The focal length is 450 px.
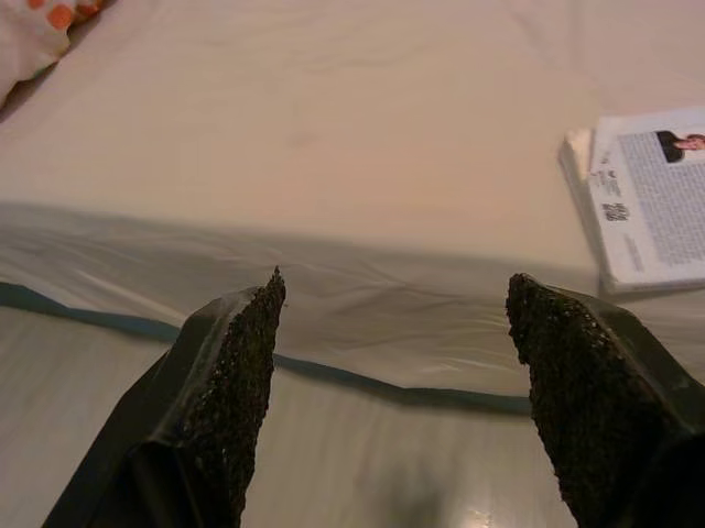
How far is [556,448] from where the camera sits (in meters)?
0.08

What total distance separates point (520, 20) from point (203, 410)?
59.3 cm

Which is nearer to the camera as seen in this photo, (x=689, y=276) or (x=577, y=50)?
(x=689, y=276)

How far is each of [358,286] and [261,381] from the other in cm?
36.2

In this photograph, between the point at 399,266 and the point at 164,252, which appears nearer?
the point at 399,266

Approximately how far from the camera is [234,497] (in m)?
0.07

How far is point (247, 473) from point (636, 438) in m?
0.06

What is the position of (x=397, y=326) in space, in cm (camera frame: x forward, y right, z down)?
(48.2, 5.0, 7.0)

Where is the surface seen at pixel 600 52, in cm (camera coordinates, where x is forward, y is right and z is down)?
(47.0, 26.5, -22.2)

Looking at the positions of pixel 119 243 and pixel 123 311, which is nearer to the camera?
pixel 119 243

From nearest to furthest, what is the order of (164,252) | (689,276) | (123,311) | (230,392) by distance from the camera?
(230,392), (689,276), (164,252), (123,311)

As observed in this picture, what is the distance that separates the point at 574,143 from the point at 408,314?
225mm

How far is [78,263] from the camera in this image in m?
0.61

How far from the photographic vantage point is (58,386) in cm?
84.6

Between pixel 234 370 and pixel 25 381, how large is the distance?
101.3 cm

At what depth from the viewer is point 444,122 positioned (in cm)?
45.6

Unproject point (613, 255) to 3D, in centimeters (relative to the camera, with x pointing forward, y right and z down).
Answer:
(35.5, 21.0, -0.5)

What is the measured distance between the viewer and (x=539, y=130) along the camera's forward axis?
42.9 centimetres

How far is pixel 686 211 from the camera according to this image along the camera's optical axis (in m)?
0.36

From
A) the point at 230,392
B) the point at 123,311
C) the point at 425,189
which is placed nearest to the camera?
the point at 230,392

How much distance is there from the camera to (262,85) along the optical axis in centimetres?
54.2

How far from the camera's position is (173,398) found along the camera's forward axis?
63 millimetres

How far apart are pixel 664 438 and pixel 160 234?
0.50 metres
